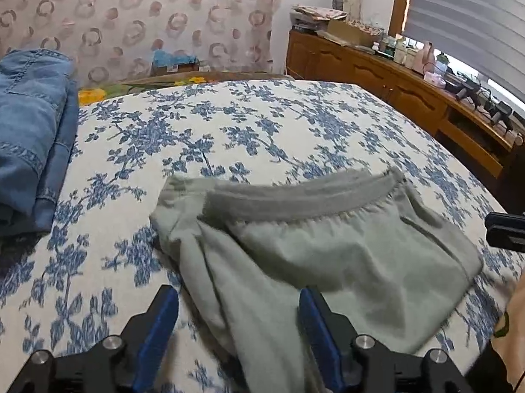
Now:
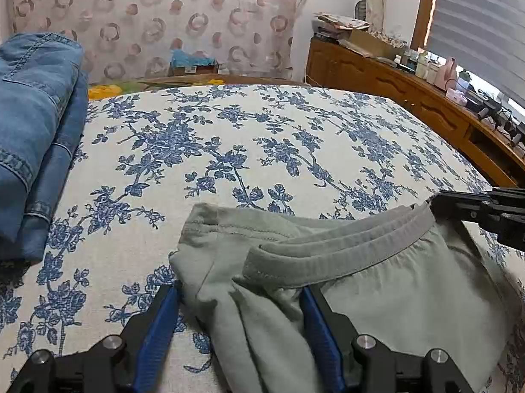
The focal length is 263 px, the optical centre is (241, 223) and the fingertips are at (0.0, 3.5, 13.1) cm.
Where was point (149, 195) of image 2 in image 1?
[134, 177]
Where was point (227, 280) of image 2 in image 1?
[189, 228]
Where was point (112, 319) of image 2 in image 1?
[107, 267]
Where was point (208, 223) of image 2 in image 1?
[178, 189]
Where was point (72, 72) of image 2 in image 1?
[65, 82]
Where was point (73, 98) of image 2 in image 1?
[67, 105]
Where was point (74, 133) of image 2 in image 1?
[70, 134]
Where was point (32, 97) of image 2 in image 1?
[36, 104]
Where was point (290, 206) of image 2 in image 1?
[247, 178]
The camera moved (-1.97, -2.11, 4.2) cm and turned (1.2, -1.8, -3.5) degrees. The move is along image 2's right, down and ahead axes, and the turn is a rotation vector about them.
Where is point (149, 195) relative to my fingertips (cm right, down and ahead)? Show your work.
Match in image 1: (134, 177)
Lens distortion: too large to triangulate
Estimated depth: about 17.2 cm
Right of the camera: about -6.3 cm
Down from the camera: about -1.9 cm
Offset = (right, down, depth) - fingertips = (-6.3, -1.9, 17.2) - (0.0, 3.5, 13.1) = (-6.3, -5.4, 4.1) cm
Between the fingers? no
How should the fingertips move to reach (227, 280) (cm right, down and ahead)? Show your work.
Match in image 1: (189, 228)
Lens distortion: small
Corrected for the turn = (189, 228) rotated by (-1.2, 1.8, 3.5) degrees = (197, 231)
Shift in y = 231 - 280 = -49 px
Pixels from centre = 231 - 223 = 8 px
Depth = (focal length * move down - pixels from centre * move ahead) / shift = (263 * (-2.11) - 8 * 4.2) / (-49) = (-554.93 - 33.6) / (-49) = -588.53 / (-49) = 12.0 cm
Right of the camera = (x - centre x) * depth / focal length = (227 - 241) * 12.0 / 263 = -0.6 cm
Down from the camera = (y - centre y) * depth / focal length = (280 - 223) * 12.0 / 263 = 2.6 cm
Offset = (right, down, depth) - fingertips = (-0.6, 2.6, 12.0) - (0.0, 3.5, 13.1) = (-0.6, -0.9, -1.1) cm
Between the fingers? maybe
